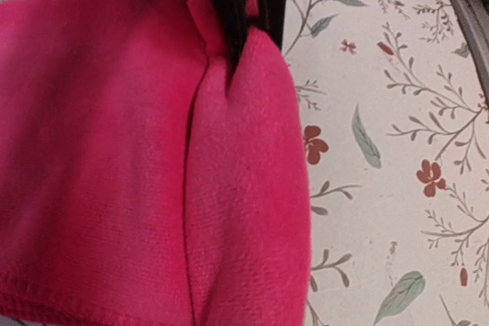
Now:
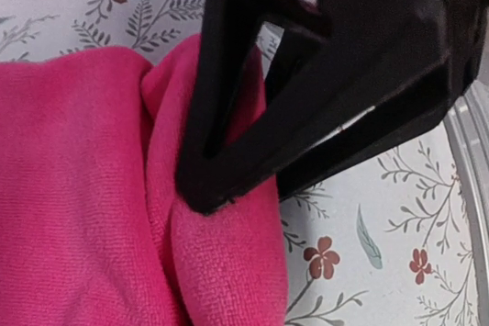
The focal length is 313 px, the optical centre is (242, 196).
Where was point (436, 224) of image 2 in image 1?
[454, 143]
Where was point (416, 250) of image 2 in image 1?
[426, 161]
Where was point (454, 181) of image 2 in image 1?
[481, 109]
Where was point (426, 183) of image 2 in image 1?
[444, 102]
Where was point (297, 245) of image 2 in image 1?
hidden
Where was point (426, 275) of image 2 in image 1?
[438, 189]
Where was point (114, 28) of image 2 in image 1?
out of view
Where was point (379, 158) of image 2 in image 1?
[386, 70]
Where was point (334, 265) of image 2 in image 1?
[321, 153]
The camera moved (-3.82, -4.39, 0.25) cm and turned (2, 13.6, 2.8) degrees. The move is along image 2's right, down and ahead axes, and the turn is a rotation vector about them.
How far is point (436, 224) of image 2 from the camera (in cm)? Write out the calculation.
Match in image 1: (454, 143)
Lens distortion: too large to triangulate
Depth ≈ 15.9 cm
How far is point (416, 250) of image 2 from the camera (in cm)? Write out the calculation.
Match in image 1: (426, 161)
Lens distortion: too large to triangulate
Depth ≈ 14.7 cm
